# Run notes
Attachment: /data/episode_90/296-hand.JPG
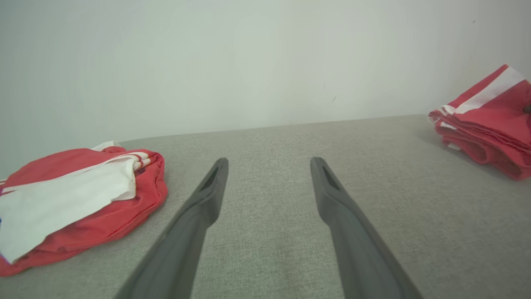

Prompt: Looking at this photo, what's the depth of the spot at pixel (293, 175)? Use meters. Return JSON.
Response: {"answer_m": 0.25}

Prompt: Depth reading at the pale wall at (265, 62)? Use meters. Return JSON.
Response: {"answer_m": 0.49}

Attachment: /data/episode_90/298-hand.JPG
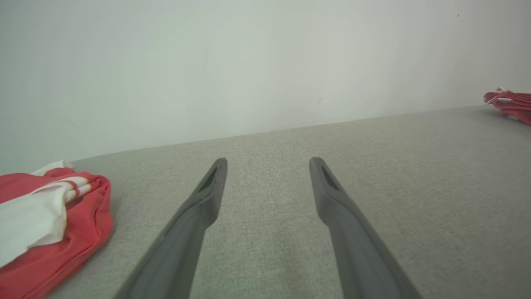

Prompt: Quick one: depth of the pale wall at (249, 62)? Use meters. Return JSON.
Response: {"answer_m": 0.45}

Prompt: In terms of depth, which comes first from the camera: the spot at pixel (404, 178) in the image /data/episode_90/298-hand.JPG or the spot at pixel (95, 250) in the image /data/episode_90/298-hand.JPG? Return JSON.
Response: {"answer": "spot at pixel (95, 250) in the image /data/episode_90/298-hand.JPG"}

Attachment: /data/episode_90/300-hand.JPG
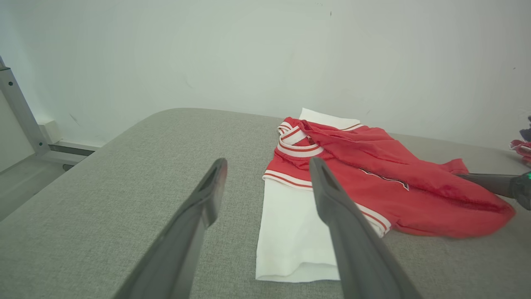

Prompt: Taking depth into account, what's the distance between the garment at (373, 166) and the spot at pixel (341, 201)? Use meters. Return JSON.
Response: {"answer_m": 0.25}

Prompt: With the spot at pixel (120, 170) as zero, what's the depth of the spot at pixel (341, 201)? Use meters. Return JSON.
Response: {"answer_m": -0.21}

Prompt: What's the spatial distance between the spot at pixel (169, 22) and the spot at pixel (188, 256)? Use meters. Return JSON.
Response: {"answer_m": 0.69}

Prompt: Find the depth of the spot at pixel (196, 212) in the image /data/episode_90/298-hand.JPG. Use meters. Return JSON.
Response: {"answer_m": 0.07}

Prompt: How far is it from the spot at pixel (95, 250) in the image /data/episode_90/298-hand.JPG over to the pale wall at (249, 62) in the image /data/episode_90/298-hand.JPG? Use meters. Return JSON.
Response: {"answer_m": 0.43}

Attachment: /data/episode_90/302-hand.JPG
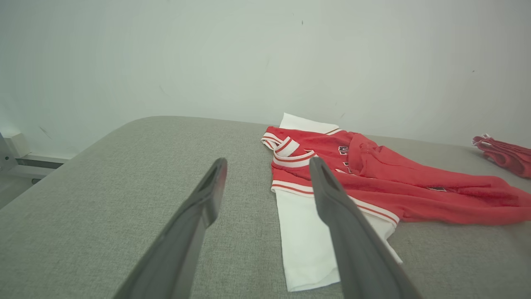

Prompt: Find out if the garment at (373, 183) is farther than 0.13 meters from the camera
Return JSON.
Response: {"answer": true}

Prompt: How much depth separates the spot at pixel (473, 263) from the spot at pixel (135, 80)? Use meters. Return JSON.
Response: {"answer_m": 0.39}

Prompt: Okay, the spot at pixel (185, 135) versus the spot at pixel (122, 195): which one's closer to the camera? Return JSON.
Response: {"answer": "spot at pixel (122, 195)"}

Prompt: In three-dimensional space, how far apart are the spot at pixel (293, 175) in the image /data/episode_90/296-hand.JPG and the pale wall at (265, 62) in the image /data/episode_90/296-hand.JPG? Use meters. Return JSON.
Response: {"answer_m": 0.35}

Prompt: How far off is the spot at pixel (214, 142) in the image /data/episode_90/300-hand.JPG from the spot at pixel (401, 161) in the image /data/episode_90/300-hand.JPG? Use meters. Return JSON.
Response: {"answer_m": 0.30}

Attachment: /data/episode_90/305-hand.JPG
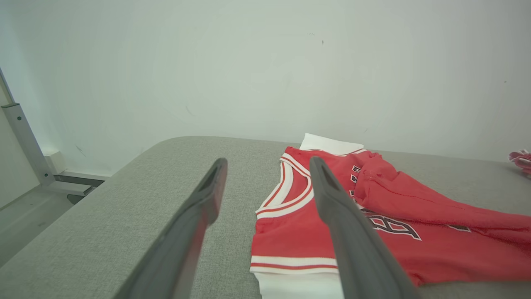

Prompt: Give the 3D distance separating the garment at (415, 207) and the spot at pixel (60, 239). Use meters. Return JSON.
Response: {"answer_m": 0.47}

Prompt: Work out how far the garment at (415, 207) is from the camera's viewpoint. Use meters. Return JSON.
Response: {"answer_m": 0.27}

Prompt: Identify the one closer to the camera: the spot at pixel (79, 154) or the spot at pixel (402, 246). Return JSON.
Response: {"answer": "spot at pixel (402, 246)"}

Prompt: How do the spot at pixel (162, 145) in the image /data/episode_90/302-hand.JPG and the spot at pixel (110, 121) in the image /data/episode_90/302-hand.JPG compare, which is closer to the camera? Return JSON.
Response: {"answer": "spot at pixel (162, 145) in the image /data/episode_90/302-hand.JPG"}

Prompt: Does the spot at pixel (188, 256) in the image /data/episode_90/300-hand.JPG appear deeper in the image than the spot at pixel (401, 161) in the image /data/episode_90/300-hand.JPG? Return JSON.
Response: {"answer": false}

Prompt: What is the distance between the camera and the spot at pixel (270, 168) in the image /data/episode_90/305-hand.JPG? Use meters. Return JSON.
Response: {"answer_m": 0.38}

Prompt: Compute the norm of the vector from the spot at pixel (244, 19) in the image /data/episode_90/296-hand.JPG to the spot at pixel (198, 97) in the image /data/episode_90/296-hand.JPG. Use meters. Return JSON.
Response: {"answer_m": 0.21}

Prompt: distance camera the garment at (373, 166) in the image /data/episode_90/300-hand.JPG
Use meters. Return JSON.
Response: {"answer_m": 0.29}

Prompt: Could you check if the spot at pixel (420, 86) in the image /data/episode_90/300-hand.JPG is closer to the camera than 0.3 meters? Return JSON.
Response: {"answer": false}

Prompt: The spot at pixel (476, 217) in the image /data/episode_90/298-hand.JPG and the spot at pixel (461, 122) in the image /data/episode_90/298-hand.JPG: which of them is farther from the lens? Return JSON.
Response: {"answer": "spot at pixel (461, 122) in the image /data/episode_90/298-hand.JPG"}

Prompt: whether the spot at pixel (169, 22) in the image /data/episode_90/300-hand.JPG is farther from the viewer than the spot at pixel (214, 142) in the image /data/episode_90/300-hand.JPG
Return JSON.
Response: {"answer": true}

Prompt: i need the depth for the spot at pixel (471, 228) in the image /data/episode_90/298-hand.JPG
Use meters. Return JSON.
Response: {"answer_m": 0.16}

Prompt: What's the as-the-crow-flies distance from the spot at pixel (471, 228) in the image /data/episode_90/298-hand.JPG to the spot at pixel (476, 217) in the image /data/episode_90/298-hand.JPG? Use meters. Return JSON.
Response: {"answer_m": 0.02}

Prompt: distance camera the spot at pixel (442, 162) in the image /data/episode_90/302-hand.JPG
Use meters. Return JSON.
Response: {"answer_m": 0.41}

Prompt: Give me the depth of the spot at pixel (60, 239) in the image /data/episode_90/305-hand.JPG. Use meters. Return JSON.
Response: {"answer_m": 0.24}

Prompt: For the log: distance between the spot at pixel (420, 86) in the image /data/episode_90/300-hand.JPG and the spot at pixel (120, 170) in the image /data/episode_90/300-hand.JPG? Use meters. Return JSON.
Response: {"answer_m": 0.77}

